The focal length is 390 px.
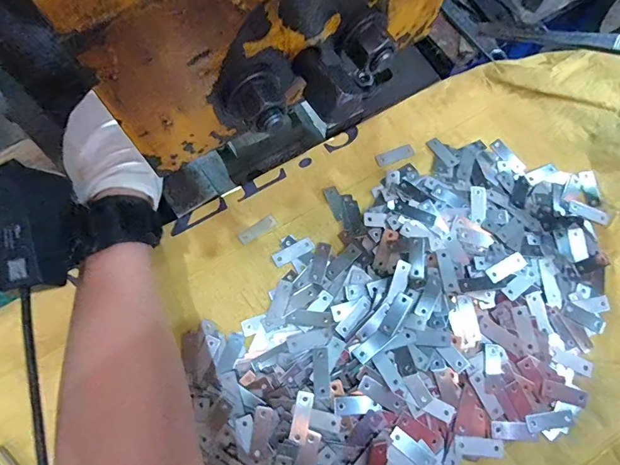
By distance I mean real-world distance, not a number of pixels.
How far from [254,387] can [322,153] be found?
0.205m

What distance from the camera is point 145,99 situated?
0.475ft

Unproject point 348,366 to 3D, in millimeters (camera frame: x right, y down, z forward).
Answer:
(29, 99, 291)

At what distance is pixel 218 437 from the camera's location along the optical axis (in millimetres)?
282

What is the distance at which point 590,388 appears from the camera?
298mm

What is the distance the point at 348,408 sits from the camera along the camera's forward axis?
0.922 feet

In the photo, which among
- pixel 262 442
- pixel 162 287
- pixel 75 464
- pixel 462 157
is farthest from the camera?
pixel 462 157

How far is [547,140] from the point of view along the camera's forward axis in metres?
0.372

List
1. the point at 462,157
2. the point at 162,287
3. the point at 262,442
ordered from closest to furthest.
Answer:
the point at 262,442 → the point at 162,287 → the point at 462,157

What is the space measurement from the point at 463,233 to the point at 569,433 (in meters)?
0.164

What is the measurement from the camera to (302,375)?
0.289 meters

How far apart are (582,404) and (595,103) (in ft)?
0.897

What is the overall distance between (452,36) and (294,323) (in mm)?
603

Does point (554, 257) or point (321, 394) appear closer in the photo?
point (321, 394)

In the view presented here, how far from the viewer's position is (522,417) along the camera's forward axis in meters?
0.292

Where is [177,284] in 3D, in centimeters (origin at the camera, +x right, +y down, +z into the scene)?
(-10.7, 4.2, 31.9)

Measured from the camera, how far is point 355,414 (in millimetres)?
281

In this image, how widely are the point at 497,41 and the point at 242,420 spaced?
2.323 feet

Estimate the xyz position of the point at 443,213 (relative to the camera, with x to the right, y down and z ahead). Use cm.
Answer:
(11.3, -1.6, 33.5)

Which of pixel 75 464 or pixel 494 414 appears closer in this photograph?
pixel 75 464

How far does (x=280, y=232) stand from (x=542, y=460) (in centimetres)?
25.8

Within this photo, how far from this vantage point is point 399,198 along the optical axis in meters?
0.341

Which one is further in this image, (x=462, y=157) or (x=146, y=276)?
(x=462, y=157)
